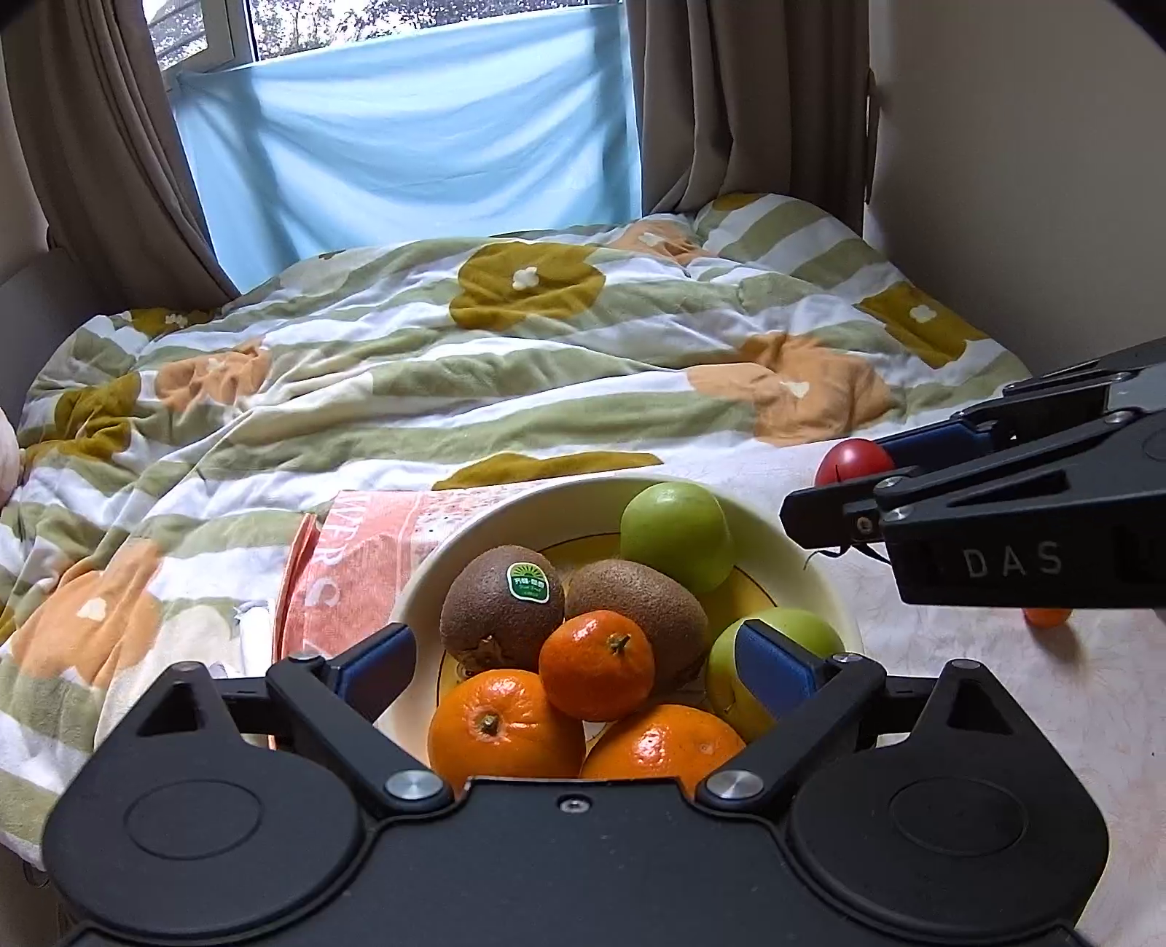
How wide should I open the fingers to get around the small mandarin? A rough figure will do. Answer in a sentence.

To grasp the small mandarin, the gripper must open about 4 cm.

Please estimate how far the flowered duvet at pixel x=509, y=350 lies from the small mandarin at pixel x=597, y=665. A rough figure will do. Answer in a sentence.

The segment joining the flowered duvet and the small mandarin has a length of 64 cm.

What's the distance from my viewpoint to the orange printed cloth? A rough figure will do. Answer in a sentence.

The camera sees the orange printed cloth at a depth of 29 cm.

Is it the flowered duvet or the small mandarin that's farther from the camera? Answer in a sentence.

Of the flowered duvet and the small mandarin, the one with the larger depth is the flowered duvet.

